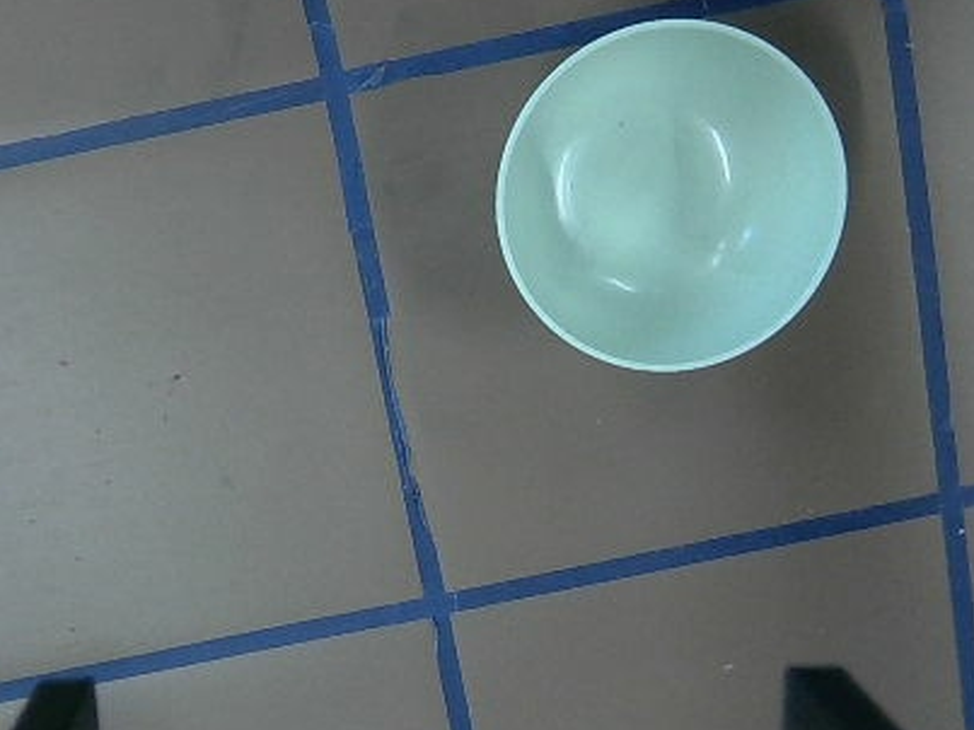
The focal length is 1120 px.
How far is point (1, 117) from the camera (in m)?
0.48
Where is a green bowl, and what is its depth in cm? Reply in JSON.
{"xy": [670, 182], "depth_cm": 48.2}
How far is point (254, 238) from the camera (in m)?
0.49
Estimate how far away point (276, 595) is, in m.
0.52
